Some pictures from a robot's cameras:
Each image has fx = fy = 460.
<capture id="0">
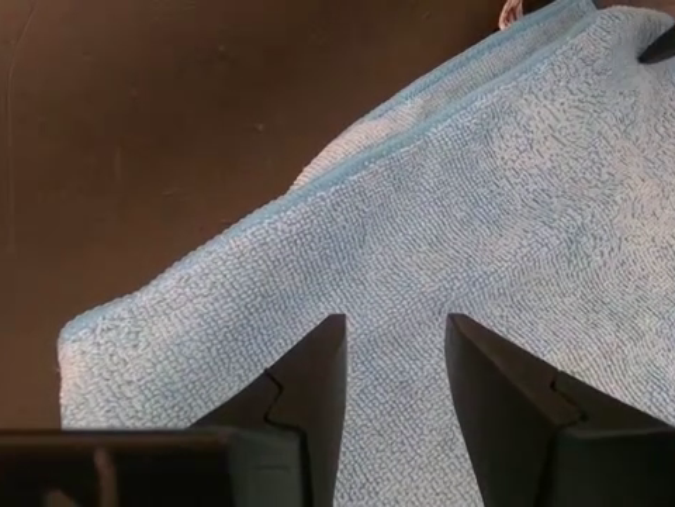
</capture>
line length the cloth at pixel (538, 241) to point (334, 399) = 12.8 cm.
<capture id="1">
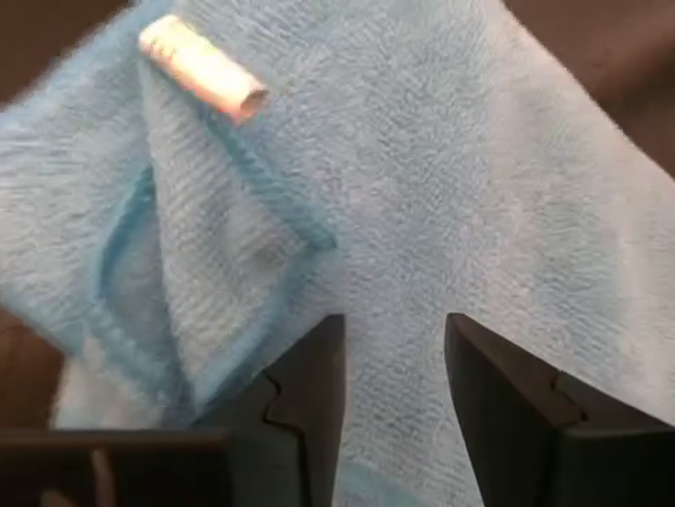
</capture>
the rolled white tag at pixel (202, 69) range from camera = 9.6 cm.
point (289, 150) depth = 11.4 cm.
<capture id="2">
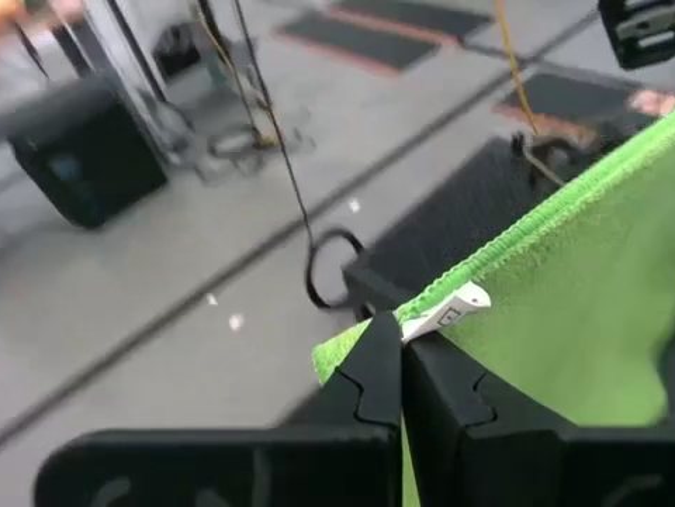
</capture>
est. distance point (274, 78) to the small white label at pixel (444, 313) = 331.1 cm.
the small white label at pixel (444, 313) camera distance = 9.3 cm.
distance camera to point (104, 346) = 182.0 cm.
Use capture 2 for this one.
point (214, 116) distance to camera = 297.9 cm.
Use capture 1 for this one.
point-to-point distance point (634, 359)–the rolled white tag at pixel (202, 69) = 14.0 cm.
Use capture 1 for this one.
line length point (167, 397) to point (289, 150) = 6.3 cm.
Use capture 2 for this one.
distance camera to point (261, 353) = 164.3 cm.
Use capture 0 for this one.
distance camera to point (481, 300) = 16.7 cm.
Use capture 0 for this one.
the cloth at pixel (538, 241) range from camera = 17.6 cm.
